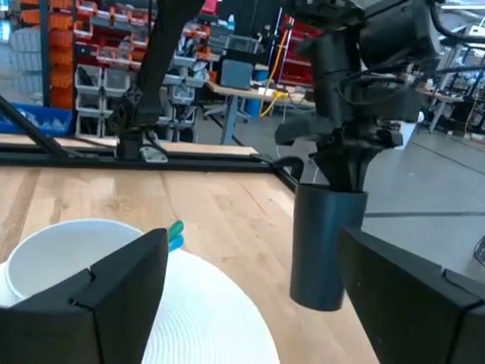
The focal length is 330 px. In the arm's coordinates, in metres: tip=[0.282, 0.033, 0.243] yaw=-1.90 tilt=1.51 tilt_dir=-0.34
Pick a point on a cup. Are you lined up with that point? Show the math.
Cup: pixel (326, 243)
Going straight down, the gripper lands: below the image
Offset right in the image ≈ 0.115 m
Offset up in the image ≈ 0.186 m
Image right, in the arm's axes = (cos(yaw), sin(yaw)) = (cos(-1.90), sin(-1.90)) = (-0.323, -0.946)
Image up, in the arm's axes = (-sin(yaw), cos(yaw)) = (0.946, -0.323)
Move = offset right × image right + offset up × image up = 0.115 × (-0.323, -0.946) + 0.186 × (0.946, -0.323) = (0.139, -0.169) m
Target = tip + move = (0.282, 0.033) + (0.139, -0.169) = (0.421, -0.136) m
Distance to move = √(0.139² + (-0.169)²) = 0.219 m
Lined up (within 0.02 m)? 0.219 ≥ 0.02, so no
